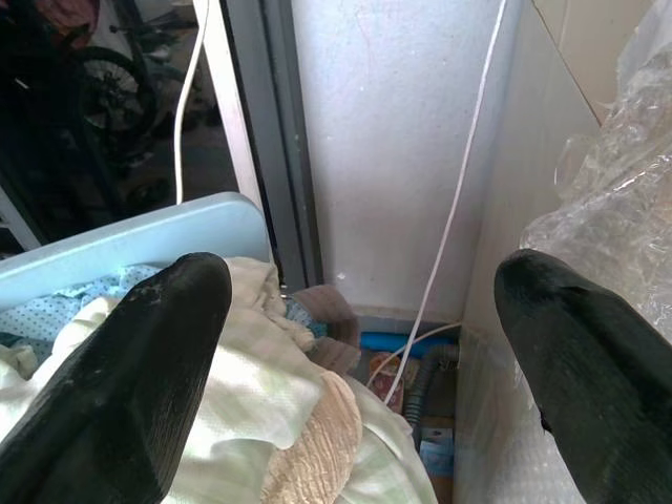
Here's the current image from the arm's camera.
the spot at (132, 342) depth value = 6.3 cm
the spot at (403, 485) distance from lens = 22.9 cm
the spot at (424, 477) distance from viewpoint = 24.3 cm
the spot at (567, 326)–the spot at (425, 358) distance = 87.1 cm
